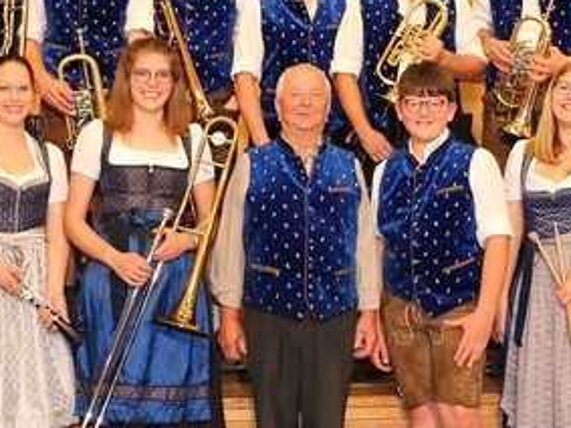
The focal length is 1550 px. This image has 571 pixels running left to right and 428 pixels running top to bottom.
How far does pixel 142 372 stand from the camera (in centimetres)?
451

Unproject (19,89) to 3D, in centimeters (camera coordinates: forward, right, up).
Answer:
(451, -78, 36)

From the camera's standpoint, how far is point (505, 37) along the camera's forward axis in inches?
221

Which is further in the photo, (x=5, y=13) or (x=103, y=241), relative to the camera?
(x=5, y=13)

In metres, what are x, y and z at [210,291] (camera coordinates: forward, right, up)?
(4.64, -0.22, -0.23)

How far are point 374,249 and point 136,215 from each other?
706mm

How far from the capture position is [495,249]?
4447 mm

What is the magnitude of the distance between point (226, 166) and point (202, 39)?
107 centimetres

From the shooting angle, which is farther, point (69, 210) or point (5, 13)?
point (5, 13)

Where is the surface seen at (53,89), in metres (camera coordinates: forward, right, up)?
(5.20, -0.78, 0.42)

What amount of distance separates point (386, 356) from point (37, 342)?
1033mm

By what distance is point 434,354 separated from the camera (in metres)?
4.56

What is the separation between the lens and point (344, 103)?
5.24 metres

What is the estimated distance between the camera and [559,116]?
15.1 ft

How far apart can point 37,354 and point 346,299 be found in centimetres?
91

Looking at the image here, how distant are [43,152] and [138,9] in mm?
956

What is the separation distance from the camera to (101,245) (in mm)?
4479

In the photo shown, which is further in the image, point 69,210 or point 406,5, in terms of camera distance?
point 406,5

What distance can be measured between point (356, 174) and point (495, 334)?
82 centimetres

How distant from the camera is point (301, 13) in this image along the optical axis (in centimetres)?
537

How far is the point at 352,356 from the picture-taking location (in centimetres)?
457
